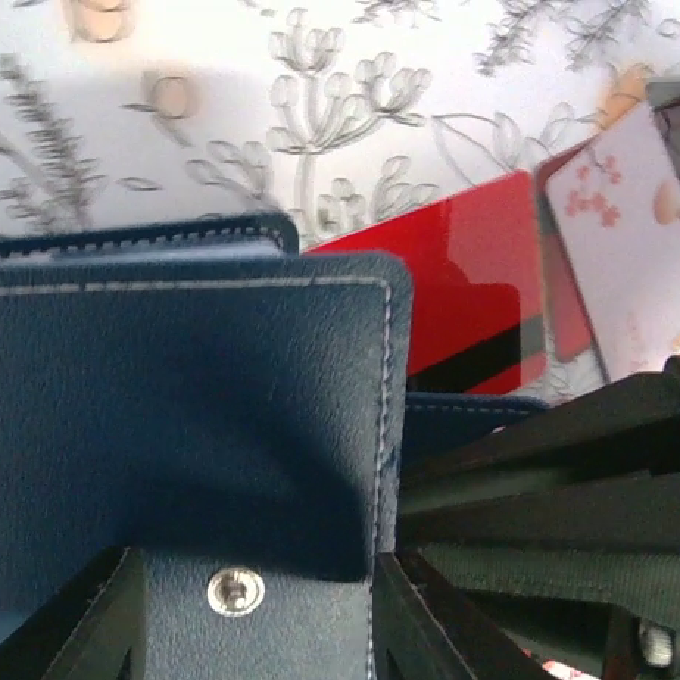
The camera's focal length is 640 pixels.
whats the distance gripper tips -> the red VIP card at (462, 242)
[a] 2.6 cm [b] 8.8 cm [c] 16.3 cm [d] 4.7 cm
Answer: b
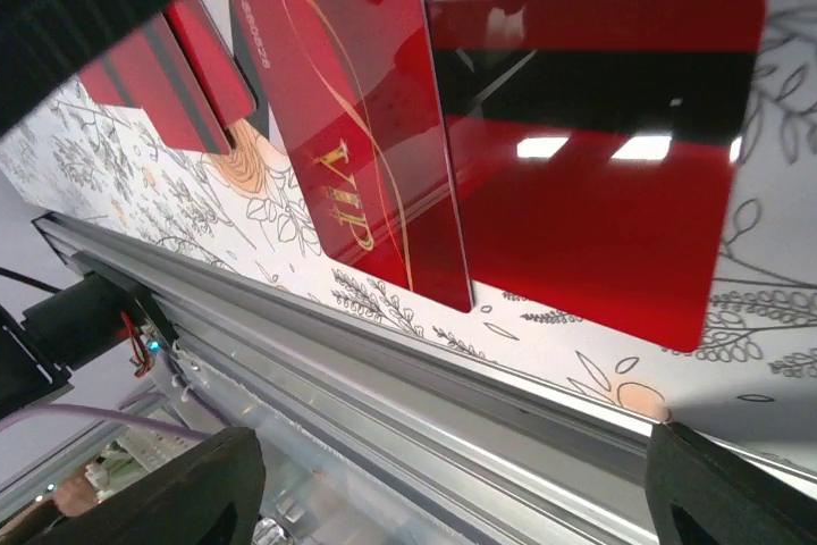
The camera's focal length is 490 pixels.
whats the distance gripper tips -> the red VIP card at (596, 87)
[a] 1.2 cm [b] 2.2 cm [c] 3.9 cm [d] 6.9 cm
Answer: d
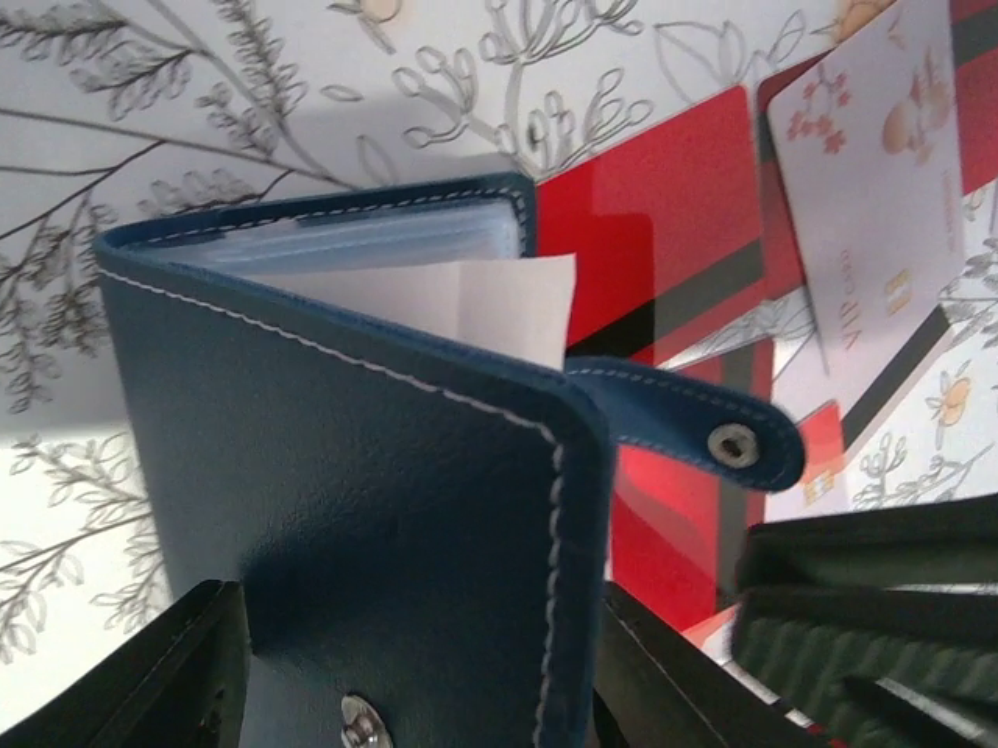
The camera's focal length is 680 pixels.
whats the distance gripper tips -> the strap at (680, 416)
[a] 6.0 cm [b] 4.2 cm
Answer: a
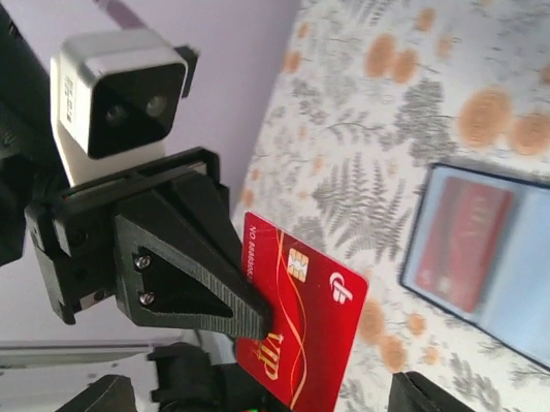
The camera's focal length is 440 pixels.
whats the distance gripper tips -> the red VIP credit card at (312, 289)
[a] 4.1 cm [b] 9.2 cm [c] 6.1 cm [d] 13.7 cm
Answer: c
